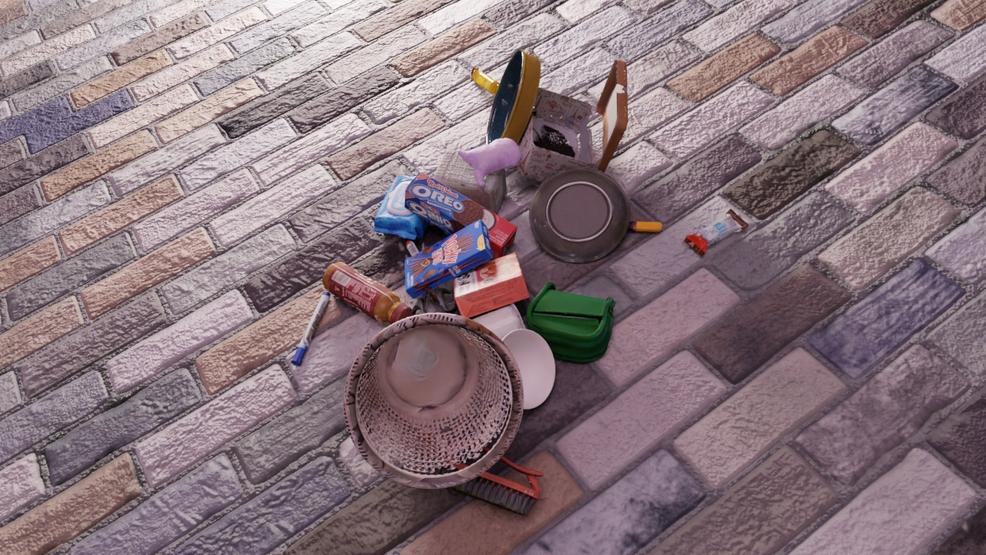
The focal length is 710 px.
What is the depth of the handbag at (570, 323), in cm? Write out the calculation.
Endpoints: (526, 313), (610, 335)
Physical span ≈ 13.9 cm
Apparent span = √((610 - 526)² + (335 - 313)²) = 87 px
Depth = focal length · physical span / apparent span = 710 · 13.9 / 87 = 113.4 cm
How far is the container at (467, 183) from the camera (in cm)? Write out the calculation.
Endpoints: (441, 158), (505, 195)
Physical span ≈ 13.6 cm
Apparent span = √((505 - 441)² + (195 - 158)²) = 74 px
Depth = focal length · physical span / apparent span = 710 · 13.6 / 74 = 130.5 cm
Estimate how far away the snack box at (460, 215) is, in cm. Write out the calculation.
Endpoints: (407, 186), (512, 245)
Physical span ≈ 21.5 cm
Apparent span = √((512 - 407)² + (245 - 186)²) = 120 px
Depth = focal length · physical span / apparent span = 710 · 21.5 / 120 = 127.2 cm
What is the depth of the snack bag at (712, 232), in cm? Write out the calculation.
Endpoints: (690, 248), (741, 217)
Physical span ≈ 10.1 cm
Apparent span = √((741 - 690)² + (248 - 217)²) = 60 px
Depth = focal length · physical span / apparent span = 710 · 10.1 / 60 = 119.5 cm
